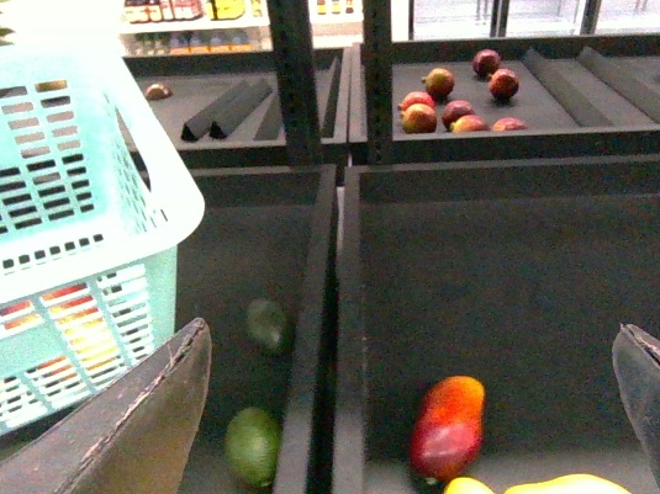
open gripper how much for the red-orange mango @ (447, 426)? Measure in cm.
That'd be about 6.4 cm.

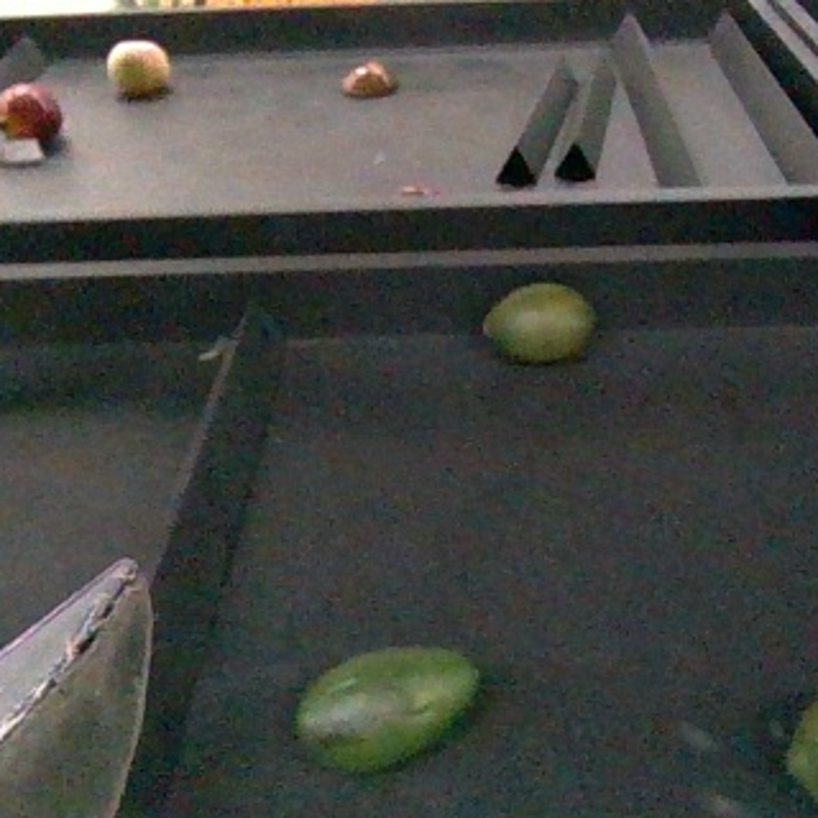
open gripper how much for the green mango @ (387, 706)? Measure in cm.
That'd be about 5.8 cm.

